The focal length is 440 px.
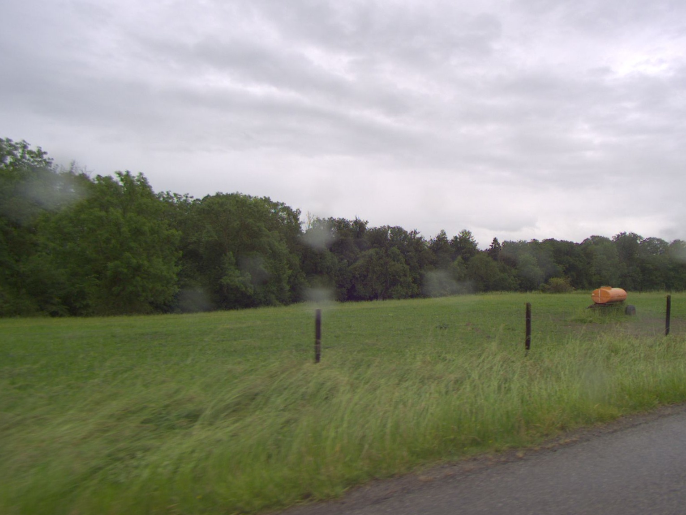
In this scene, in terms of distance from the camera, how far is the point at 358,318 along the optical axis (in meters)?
19.5

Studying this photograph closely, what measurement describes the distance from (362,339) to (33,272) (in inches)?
1956

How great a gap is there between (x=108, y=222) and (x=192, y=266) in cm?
2798

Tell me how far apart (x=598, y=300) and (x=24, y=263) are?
50.7 metres

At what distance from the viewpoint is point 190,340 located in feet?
44.0

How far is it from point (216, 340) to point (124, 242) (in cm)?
2772

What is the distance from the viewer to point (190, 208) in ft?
229

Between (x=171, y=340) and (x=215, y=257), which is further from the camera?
(x=215, y=257)

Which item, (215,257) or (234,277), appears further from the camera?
(215,257)

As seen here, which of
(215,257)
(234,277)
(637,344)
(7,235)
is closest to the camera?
(637,344)

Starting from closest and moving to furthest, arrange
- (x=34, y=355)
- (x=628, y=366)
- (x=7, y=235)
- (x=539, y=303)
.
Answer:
(x=628, y=366), (x=34, y=355), (x=539, y=303), (x=7, y=235)

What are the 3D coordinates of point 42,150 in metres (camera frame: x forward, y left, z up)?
(58.46, 37.63, 12.94)

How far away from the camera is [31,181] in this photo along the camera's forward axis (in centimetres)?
4816

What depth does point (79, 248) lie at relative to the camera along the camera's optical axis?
3607 centimetres

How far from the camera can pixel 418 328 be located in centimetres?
1573

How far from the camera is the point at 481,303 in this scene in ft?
90.4

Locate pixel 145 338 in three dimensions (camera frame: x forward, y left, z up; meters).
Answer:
(14.07, 6.09, -2.42)

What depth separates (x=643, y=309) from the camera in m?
24.2

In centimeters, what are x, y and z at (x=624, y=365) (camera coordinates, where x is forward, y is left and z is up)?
(699, -467, -173)

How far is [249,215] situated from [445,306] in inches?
1959

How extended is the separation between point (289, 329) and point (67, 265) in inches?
1268

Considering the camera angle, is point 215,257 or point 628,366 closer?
point 628,366

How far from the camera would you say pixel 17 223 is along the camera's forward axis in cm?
5069
